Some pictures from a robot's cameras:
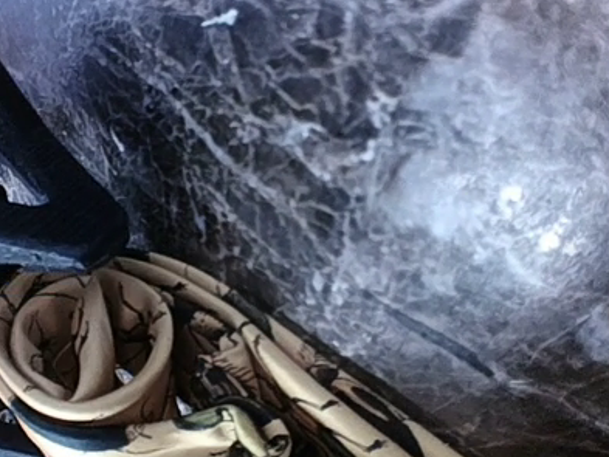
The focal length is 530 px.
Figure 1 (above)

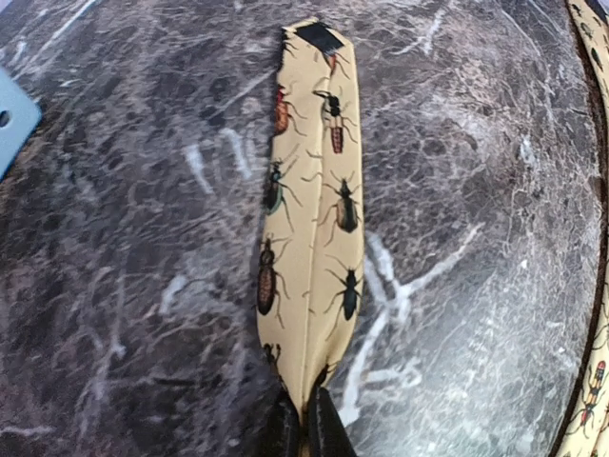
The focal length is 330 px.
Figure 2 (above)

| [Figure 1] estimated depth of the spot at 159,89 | 9.1cm |
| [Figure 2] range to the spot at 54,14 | 15.1cm |
